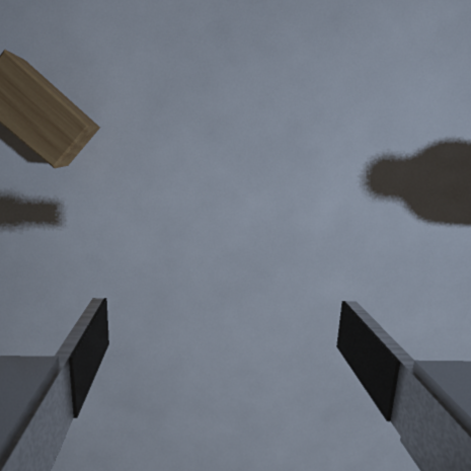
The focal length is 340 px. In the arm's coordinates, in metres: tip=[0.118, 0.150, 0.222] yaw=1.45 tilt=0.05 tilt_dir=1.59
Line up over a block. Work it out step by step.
Block: pixel (33, 109)
Going straight down, the gripper lands at: (200, 223)
Error right in the image ≈ -0.106 m
Error up in the image ≈ 0.079 m
Image right, in the arm's axes = (cos(yaw), sin(yaw)) = (cos(1.45), sin(1.45)) = (0.121, 0.993)
Image up, in the arm's axes = (-sin(yaw), cos(yaw)) = (-0.993, 0.121)
Move = error right · image right + error up · image up = -0.106 · (0.121, 0.993) + 0.079 · (-0.993, 0.121) = (-0.091, -0.096) m
Goal = tip + move = (0.118, 0.150) + (-0.091, -0.096) = (0.027, 0.054) m
Distance to move = √((-0.091)² + (-0.096)²) = 0.132 m
Lined up already (within 0.02 m)? 0.132 ≥ 0.02, so no
